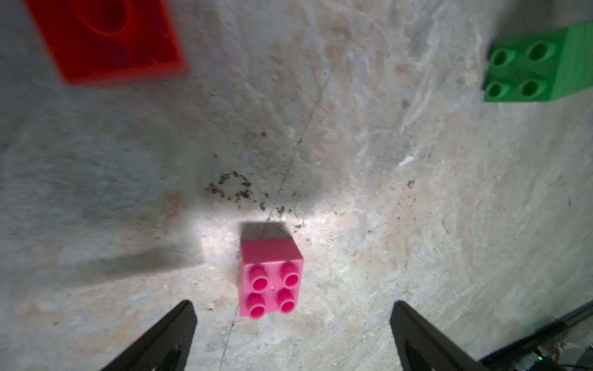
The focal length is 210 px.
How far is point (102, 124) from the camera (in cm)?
8.1
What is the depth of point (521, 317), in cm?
29.0
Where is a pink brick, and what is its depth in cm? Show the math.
Pixel: (271, 282)
Edge pixels: (239, 279), (300, 279)
Apparent size = 300 - 239 = 61 px
True size ≈ 3.1 cm
Distance from the camera = focal length * true size / apparent size = 210 * 3.1 / 61 = 10.7 cm
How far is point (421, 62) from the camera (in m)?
0.116
